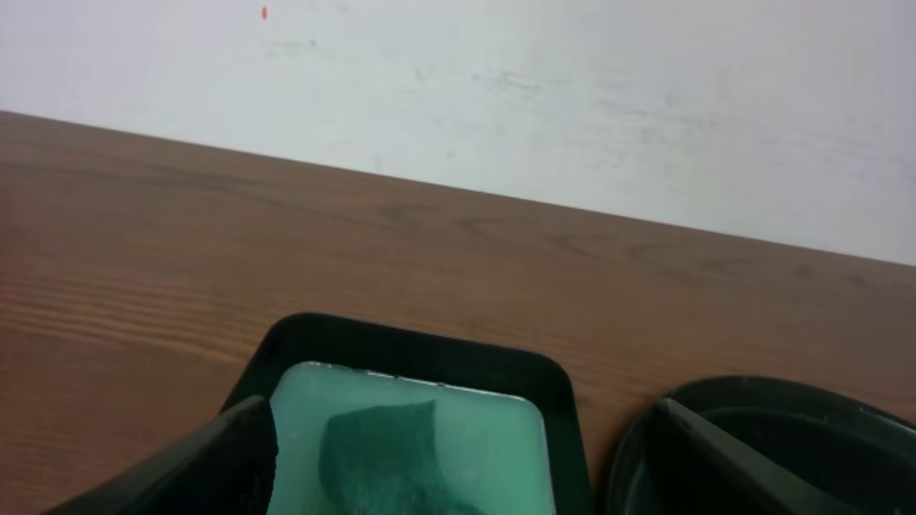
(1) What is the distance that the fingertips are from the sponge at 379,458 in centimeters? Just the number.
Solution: 15.5
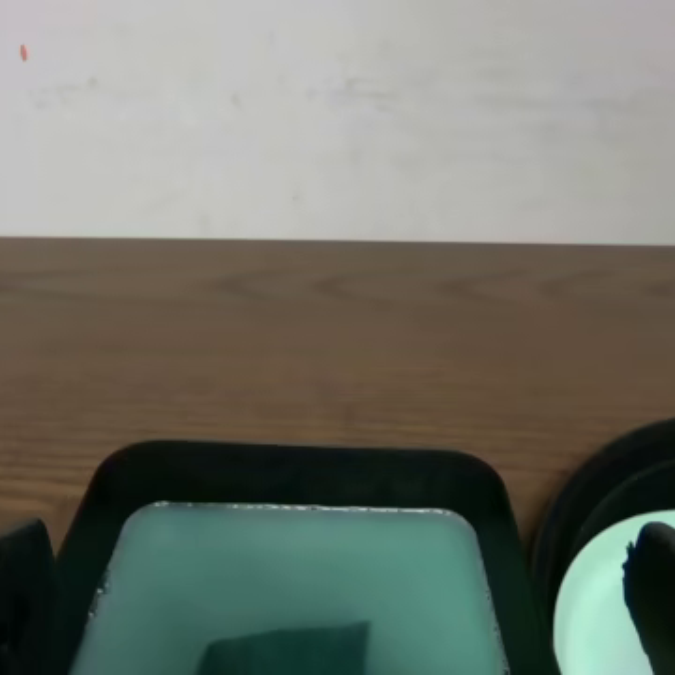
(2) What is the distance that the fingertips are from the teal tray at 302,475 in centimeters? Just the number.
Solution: 21.6
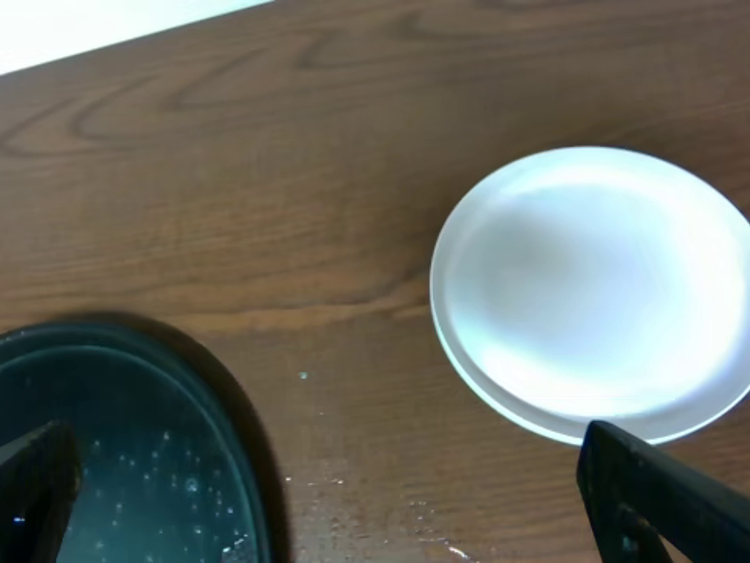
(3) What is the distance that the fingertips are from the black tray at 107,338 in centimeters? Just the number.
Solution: 32.7
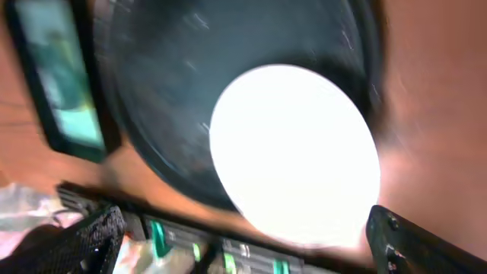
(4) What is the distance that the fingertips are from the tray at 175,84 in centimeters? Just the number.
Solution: 26.9
